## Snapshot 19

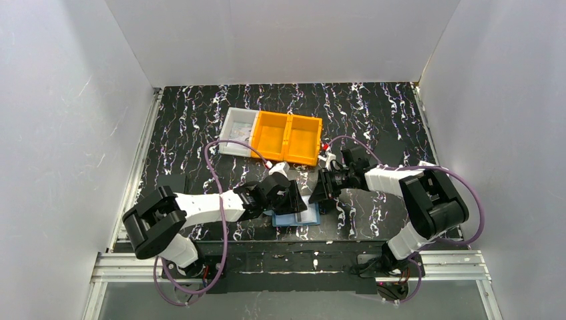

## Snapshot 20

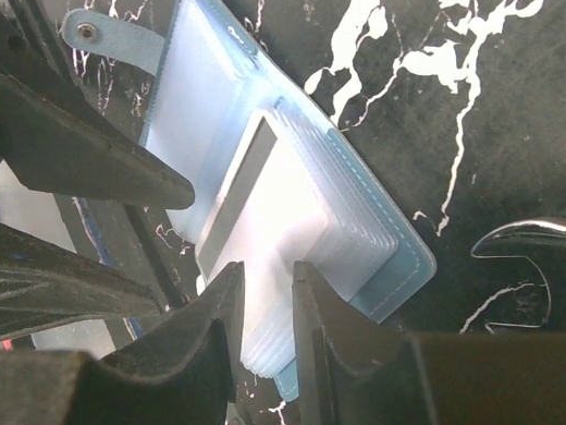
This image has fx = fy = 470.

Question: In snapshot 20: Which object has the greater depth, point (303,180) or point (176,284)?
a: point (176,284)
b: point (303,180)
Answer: a

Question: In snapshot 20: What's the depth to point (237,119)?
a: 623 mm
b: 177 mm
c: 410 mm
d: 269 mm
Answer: b

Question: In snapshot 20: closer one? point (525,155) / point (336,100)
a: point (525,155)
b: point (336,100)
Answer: a

